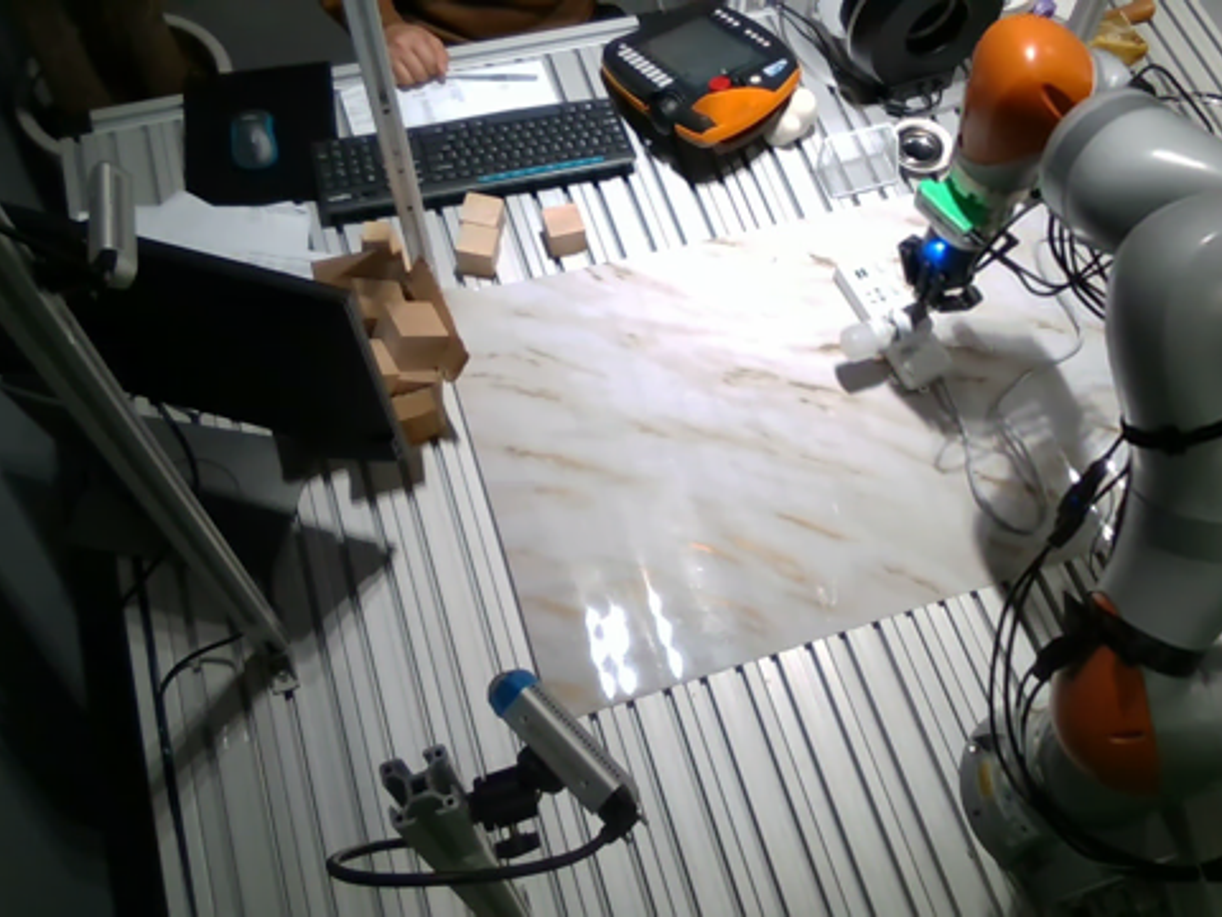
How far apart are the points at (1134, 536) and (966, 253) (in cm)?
50.9
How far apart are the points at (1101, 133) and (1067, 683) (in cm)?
47.2
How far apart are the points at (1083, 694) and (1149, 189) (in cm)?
42.6
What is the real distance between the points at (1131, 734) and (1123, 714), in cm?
1.8
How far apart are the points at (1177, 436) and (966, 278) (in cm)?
55.5
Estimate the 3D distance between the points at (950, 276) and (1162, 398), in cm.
57.1
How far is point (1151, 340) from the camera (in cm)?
85.5
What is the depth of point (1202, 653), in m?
0.94
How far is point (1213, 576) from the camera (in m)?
0.91
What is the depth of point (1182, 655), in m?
0.93
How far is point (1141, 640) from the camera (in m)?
0.94
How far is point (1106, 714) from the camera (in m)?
0.96
